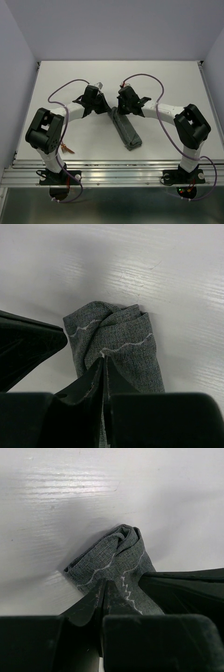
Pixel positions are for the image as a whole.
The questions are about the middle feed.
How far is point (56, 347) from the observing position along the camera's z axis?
14.6 cm

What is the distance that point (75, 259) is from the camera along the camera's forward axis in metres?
0.187

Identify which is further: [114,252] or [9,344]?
[114,252]

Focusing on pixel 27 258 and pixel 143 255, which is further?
pixel 27 258

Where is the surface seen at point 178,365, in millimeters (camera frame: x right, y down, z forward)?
(64, 29, 178)

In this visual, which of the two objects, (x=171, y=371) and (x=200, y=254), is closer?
(x=200, y=254)

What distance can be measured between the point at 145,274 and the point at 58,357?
13.3 cm

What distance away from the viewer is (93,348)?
0.169 meters

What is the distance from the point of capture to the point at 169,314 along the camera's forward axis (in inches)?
6.72

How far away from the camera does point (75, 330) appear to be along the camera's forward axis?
0.173m

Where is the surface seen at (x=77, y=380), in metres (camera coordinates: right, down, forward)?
(-0.018, 0.023, 0.095)

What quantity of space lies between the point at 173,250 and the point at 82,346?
116mm

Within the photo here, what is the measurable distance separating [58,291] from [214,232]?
154 mm

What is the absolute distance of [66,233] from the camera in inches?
7.25

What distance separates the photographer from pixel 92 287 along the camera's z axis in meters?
0.187

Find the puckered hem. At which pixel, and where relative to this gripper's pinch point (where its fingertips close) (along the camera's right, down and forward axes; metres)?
[119, 341], offset (0.013, -0.016, 0.012)

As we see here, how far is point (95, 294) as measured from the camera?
0.188 m

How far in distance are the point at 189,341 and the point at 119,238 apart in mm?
116
